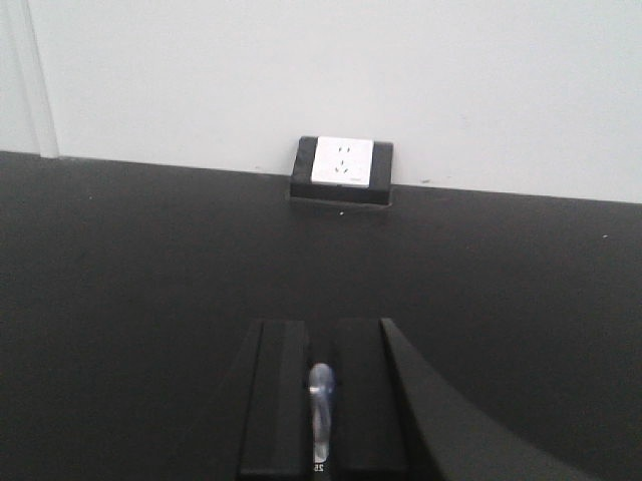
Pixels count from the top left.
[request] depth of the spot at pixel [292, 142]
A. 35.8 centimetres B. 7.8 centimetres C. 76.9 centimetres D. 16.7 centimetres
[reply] C
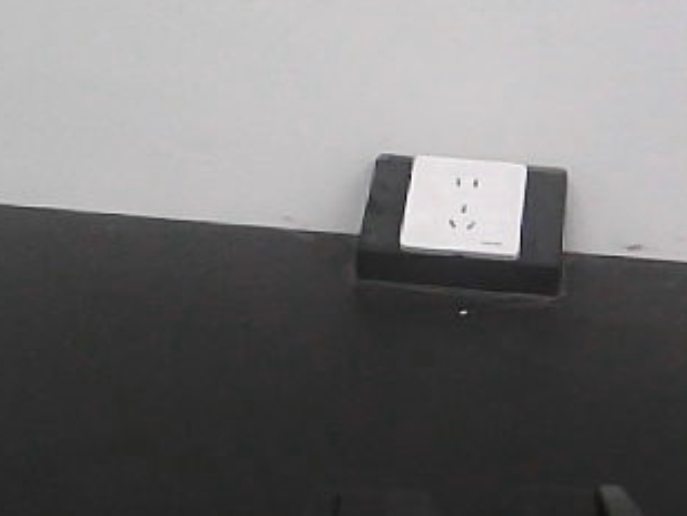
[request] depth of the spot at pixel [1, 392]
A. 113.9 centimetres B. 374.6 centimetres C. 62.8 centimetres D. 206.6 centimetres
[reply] C
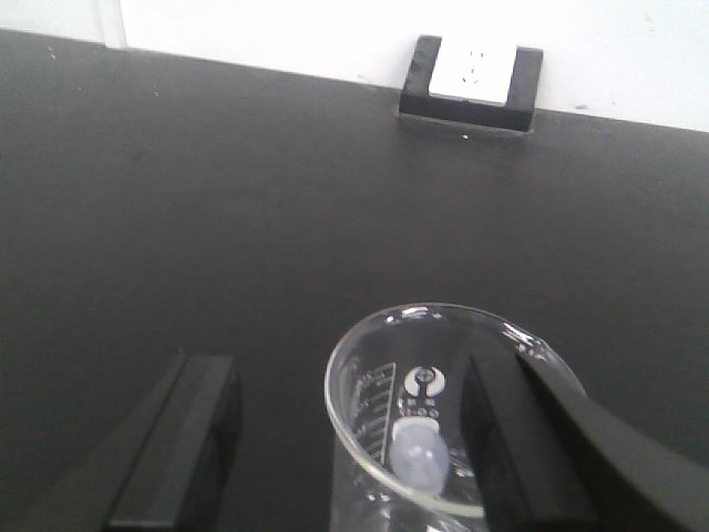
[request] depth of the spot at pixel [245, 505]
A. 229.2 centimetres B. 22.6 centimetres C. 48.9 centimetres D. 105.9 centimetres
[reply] B
